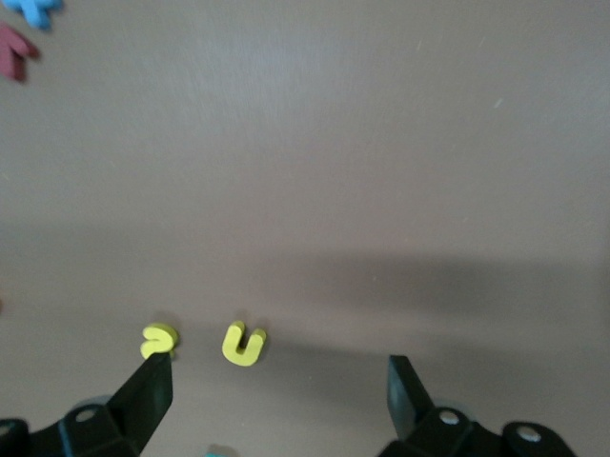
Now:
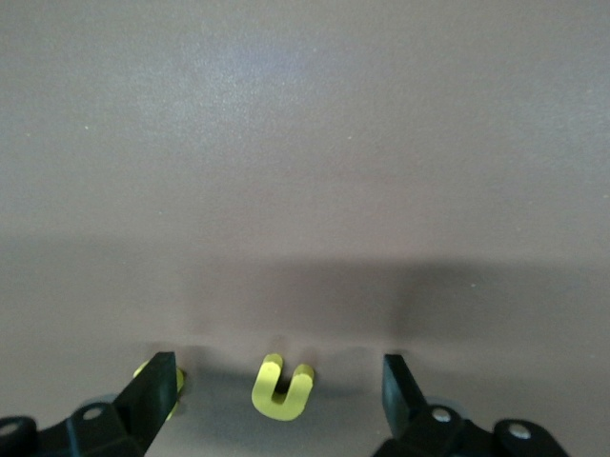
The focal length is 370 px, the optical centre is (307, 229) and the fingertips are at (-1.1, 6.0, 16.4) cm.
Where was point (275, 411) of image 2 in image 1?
[238, 359]
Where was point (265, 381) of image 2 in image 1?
[232, 338]
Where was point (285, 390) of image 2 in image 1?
[246, 345]
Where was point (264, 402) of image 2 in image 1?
[231, 353]
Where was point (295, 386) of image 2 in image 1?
[252, 342]
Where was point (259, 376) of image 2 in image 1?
[228, 335]
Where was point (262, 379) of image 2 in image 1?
[230, 337]
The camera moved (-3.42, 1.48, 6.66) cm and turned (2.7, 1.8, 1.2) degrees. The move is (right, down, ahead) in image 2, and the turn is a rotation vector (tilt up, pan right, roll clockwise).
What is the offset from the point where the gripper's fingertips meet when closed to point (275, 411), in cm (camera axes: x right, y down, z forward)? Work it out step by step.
In image 1: (238, 359)
Lens distortion: small
Without the rotation = (238, 359) rotated by (-2.7, -1.8, -1.2) degrees = (228, 381)
Parallax in x = 228 - 275 = -47 px
Pixels from centre = 228 - 307 = -79 px
Depth = (focal length * move right - pixels from centre * move ahead) / parallax = (370 * (-3.42) - (-79) * 6.66) / (-47) = (-1265.4 - (-526.14)) / (-47) = -739.26 / (-47) = 15.7 cm
Right of the camera = (x - centre x) * depth / focal length = (275 - 307) * 15.7 / 370 = -1.4 cm
Down from the camera = (y - centre y) * depth / focal length = (411 - 229) * 15.7 / 370 = 7.7 cm
From the fingertips = (right, down, depth) - fingertips = (-1.4, 7.7, 15.7) - (-1.1, 6.0, 16.4) = (-0.3, 1.7, -0.7) cm
Between the fingers? maybe
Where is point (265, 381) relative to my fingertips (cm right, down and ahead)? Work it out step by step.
In image 1: (232, 338)
Lens distortion: small
Without the rotation = (232, 338) rotated by (-2.7, -1.8, -1.2) degrees = (221, 360)
Parallax in x = 221 - 265 = -44 px
Pixels from centre = 221 - 307 = -86 px
Depth = (focal length * move right - pixels from centre * move ahead) / parallax = (370 * (-3.42) - (-86) * 6.66) / (-44) = (-1265.4 - (-572.76)) / (-44) = -692.64 / (-44) = 15.7 cm
Right of the camera = (x - centre x) * depth / focal length = (265 - 307) * 15.7 / 370 = -1.8 cm
Down from the camera = (y - centre y) * depth / focal length = (381 - 229) * 15.7 / 370 = 6.4 cm
From the fingertips = (right, down, depth) - fingertips = (-1.8, 6.4, 15.7) - (-1.1, 6.0, 16.4) = (-0.7, 0.4, -0.7) cm
Between the fingers? yes
